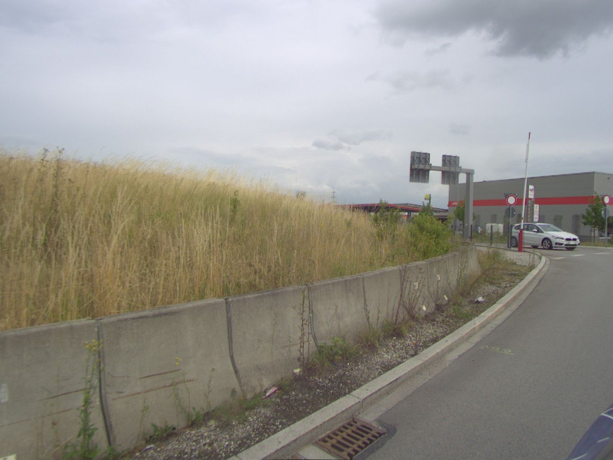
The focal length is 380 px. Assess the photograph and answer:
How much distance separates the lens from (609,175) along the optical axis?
4999 cm

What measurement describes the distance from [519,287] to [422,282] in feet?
10.3

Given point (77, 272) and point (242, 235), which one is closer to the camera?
point (77, 272)

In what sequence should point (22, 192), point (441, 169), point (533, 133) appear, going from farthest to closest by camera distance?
1. point (441, 169)
2. point (533, 133)
3. point (22, 192)

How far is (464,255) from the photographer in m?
7.77

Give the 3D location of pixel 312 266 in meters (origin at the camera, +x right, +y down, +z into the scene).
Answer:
(0.09, 0.52, 5.69)

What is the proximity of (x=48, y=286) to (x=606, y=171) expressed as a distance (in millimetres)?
62629

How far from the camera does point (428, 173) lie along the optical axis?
128ft

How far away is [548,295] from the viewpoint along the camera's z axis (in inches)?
293

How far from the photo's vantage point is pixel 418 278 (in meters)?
5.92

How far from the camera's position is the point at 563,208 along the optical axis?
52912mm

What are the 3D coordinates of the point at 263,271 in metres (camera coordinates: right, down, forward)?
(-0.59, 0.56, 5.29)

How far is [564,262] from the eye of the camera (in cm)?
1326

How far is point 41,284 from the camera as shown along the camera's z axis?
331 cm

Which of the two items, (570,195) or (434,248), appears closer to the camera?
(434,248)

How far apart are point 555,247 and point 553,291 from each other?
661 inches

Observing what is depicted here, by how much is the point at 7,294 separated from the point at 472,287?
689 cm

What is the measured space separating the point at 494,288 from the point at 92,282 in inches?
288

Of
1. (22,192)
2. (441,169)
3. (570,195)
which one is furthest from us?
(570,195)

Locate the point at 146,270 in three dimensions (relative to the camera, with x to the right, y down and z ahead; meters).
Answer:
(-1.82, 0.44, 4.32)

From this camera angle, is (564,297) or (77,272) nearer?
(77,272)

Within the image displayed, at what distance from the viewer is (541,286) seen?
839 centimetres

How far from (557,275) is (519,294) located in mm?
3606
